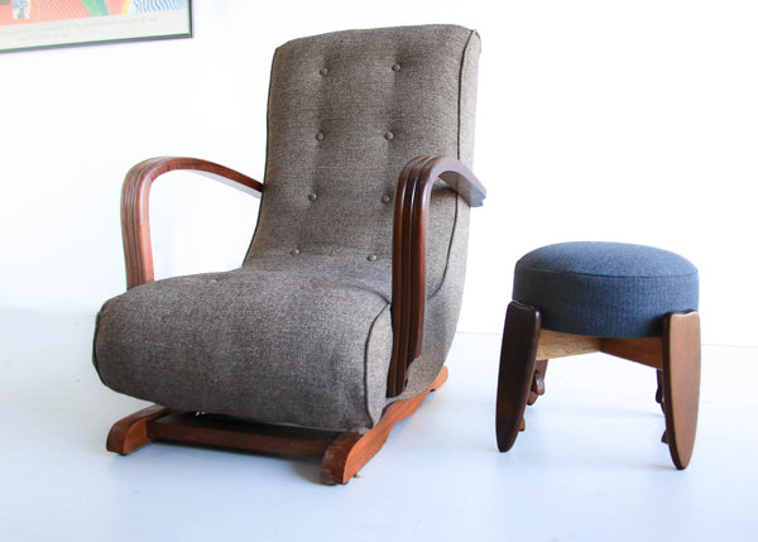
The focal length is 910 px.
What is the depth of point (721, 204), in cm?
280.9
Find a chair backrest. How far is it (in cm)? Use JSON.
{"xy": [364, 139], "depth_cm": 211.3}
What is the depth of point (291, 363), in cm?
158.7
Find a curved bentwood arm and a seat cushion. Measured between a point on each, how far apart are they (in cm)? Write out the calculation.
Curved bentwood arm: at (415, 253), depth ≈ 158.7 cm
Seat cushion: at (254, 343), depth ≈ 160.6 cm
Difference in the image plane ≈ 32.3 cm
Depth difference = 160.6 - 158.7 = 1.9 cm
Distance = √(difference in the image plane² + depth difference²) = √(32.3² + 1.9²) = 32.4 cm
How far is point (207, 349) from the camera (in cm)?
162.7
